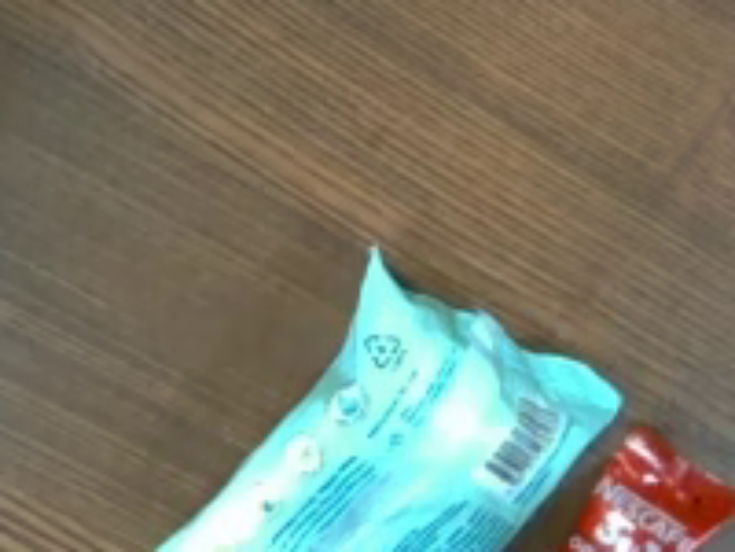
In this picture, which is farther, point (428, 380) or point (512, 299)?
point (512, 299)

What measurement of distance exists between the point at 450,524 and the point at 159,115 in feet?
0.456

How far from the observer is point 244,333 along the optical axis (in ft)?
1.145

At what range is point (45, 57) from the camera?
323 millimetres

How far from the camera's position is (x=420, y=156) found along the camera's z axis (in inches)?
13.49

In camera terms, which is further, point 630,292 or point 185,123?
point 630,292

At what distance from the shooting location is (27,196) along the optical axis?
1.089ft

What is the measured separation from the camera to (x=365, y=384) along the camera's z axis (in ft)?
1.057

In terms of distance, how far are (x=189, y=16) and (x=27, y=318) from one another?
9.9 cm

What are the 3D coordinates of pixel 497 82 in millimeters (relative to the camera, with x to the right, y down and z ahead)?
(34, -53, 341)

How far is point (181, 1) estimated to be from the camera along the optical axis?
325mm

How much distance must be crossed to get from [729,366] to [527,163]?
85mm

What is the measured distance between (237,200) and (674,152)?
0.400 ft

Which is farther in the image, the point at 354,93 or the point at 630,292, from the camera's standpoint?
the point at 630,292

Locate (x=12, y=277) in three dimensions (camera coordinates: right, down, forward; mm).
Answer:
(-103, 1, 337)

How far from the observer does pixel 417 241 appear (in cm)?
34.8

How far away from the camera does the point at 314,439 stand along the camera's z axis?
32.5 cm

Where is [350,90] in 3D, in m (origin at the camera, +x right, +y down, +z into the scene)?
(-0.006, -0.052, 0.336)

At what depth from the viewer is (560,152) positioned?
0.347 meters

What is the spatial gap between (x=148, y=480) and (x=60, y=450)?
2.8 centimetres

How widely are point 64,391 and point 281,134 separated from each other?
0.099m
